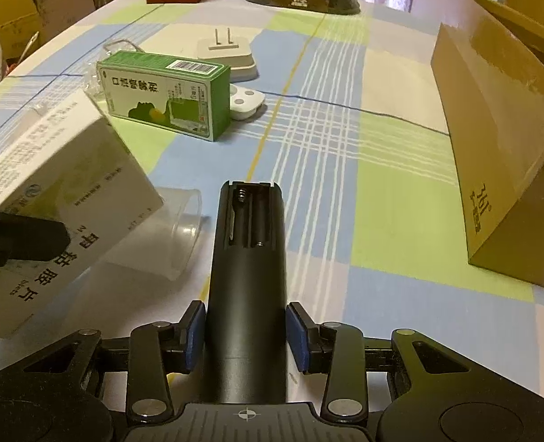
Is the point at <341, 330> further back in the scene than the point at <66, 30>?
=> Nope
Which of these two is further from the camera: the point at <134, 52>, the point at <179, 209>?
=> point at <134, 52>
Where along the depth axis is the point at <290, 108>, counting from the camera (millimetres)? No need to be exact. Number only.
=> 287
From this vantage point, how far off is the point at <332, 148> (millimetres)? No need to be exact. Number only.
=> 256
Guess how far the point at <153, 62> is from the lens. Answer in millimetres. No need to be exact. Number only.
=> 229
